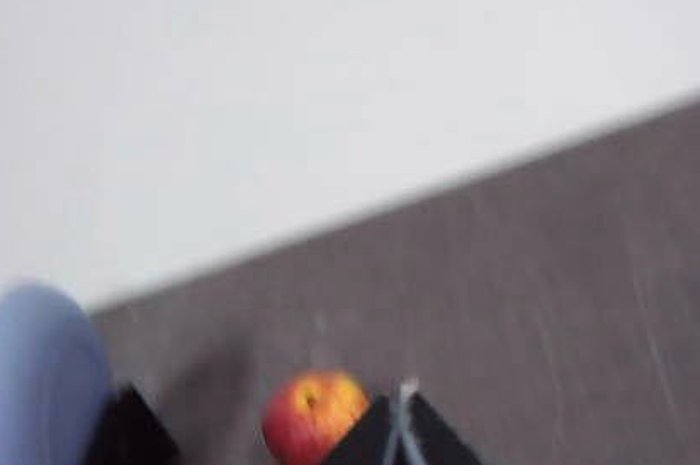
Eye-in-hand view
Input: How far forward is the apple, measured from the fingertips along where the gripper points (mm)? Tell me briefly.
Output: Approx. 307 millimetres.
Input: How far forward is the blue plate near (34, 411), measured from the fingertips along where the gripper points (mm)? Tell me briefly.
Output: Approx. 270 millimetres.
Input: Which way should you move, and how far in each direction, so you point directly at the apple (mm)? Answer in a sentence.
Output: I'd say 56 millimetres to the left and 197 millimetres down.
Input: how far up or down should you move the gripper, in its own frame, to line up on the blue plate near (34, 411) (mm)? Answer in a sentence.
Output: The up/down move of the end effector in its own frame that lines it up with the blue plate near (34, 411) is 168 millimetres down.
